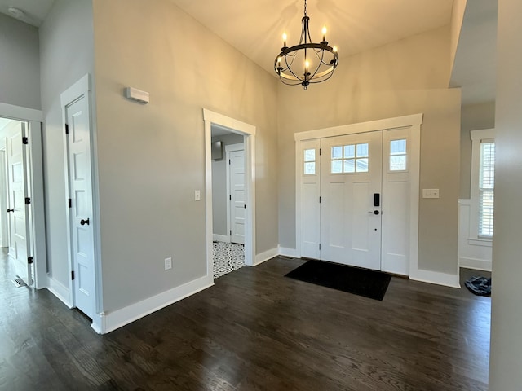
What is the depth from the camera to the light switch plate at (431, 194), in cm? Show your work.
Edge pixels: (422, 193), (439, 193)
Real size parallel to the image plane ~ 23.0 cm
Apparent size = 439 - 422 = 17 px
Focal length ~ 230 px
Distance = focal length * real size / apparent size = 230 * 23.0 / 17 = 311.2 cm
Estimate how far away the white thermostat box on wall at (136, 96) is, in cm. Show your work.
Edge pixels: (123, 90), (149, 98)
Real size parallel to the image plane ~ 26.7 cm
Apparent size = sqrt((149 - 123)**2 + (98 - 90)**2) = 27 px
Distance = focal length * real size / apparent size = 230 * 26.7 / 27 = 227.4 cm
